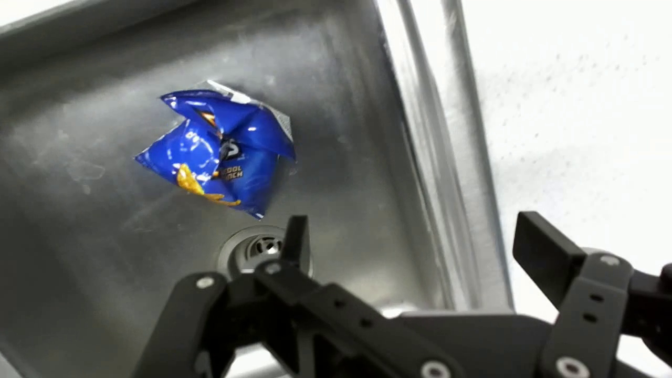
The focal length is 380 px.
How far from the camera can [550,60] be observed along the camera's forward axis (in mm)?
261

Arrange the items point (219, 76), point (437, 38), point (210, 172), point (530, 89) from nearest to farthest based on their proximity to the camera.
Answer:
point (437, 38) → point (530, 89) → point (210, 172) → point (219, 76)

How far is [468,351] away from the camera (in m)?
0.082

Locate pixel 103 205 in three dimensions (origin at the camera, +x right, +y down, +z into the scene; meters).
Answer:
(-0.246, 0.021, 0.399)

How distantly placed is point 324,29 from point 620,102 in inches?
9.68

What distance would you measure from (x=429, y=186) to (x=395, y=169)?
111 millimetres

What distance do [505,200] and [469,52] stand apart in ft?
0.384

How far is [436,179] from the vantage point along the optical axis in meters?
0.285

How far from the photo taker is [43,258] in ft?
1.245

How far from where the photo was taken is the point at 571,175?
0.295 meters

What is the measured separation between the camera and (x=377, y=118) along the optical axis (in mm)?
393

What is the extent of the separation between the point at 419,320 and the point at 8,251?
1.335ft

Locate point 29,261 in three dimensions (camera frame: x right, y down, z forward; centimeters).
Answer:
(-29.4, 7.3, 36.4)

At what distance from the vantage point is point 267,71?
0.366 m

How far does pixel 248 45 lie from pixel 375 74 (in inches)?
4.88

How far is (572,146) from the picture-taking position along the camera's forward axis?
287 mm

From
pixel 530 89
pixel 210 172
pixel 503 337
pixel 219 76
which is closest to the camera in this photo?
pixel 503 337

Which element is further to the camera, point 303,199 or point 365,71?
point 303,199

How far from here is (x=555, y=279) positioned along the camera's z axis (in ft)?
0.429

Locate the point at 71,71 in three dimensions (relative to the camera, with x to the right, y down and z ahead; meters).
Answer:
(-0.243, -0.103, 0.348)

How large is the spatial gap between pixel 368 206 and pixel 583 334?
34.9 cm

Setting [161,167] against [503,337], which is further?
[161,167]

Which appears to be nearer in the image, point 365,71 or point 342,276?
point 365,71
